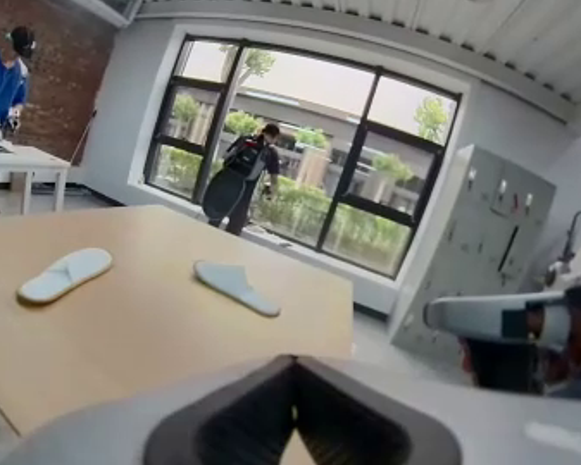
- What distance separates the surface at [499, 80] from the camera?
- The surface at [499, 80] sits about 1806 millimetres away.
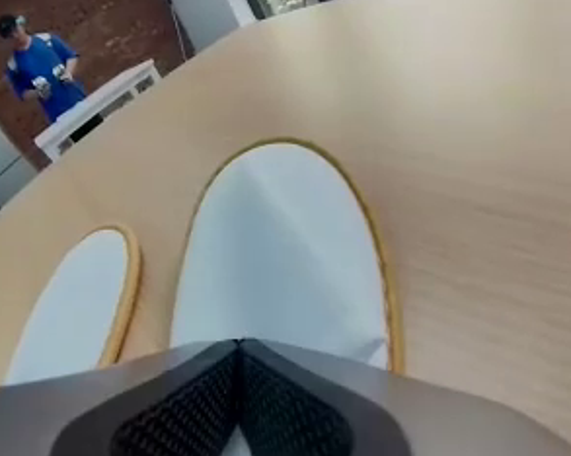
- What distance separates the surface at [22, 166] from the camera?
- The surface at [22, 166] sits about 1965 millimetres away.
